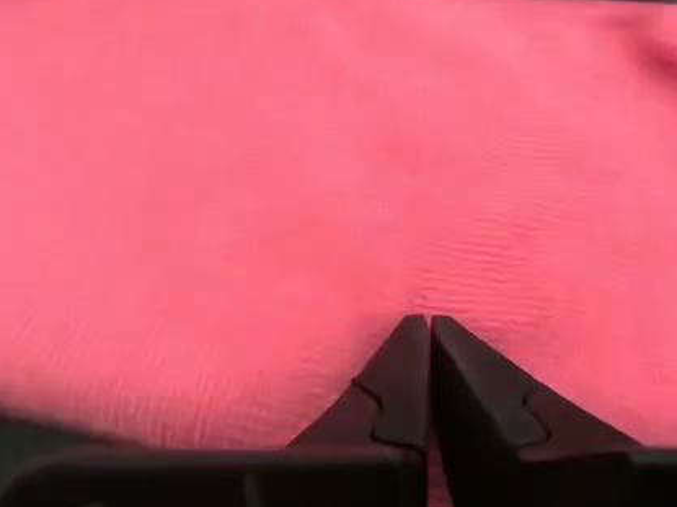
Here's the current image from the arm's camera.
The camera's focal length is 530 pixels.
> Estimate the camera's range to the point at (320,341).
0.111 m.
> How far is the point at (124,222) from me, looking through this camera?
0.122 m.
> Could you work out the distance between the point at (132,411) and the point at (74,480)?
0.072 m.
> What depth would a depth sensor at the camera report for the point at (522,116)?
0.141 m.
